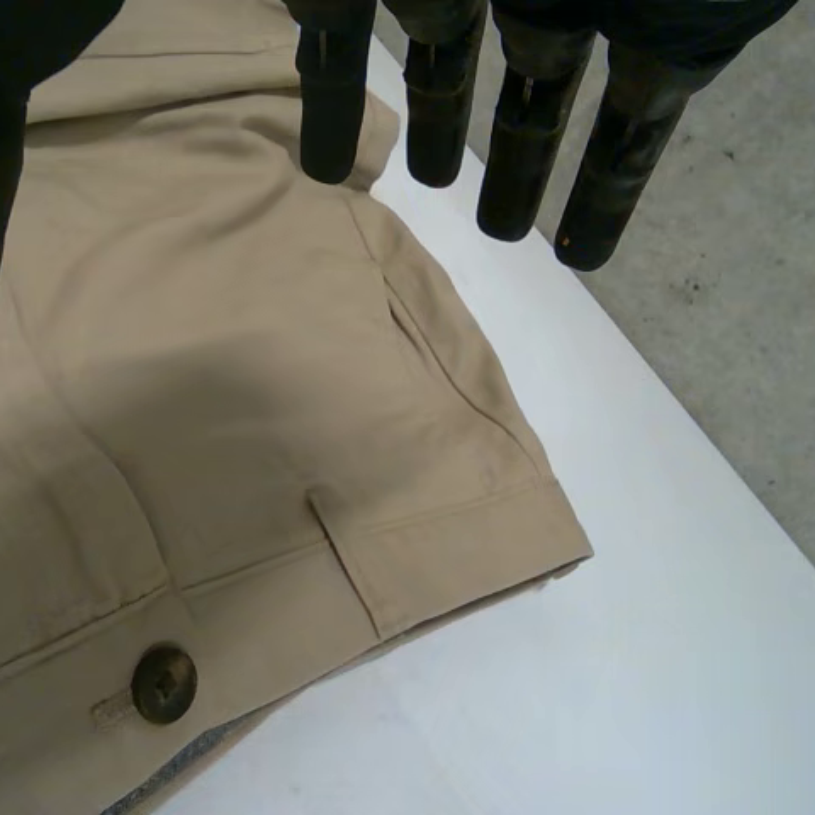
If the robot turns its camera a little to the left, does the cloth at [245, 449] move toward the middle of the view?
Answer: yes
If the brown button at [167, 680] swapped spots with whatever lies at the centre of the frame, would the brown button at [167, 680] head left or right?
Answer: right
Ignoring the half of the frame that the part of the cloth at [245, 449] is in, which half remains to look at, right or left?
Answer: right
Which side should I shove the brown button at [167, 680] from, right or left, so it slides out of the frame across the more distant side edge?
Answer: left
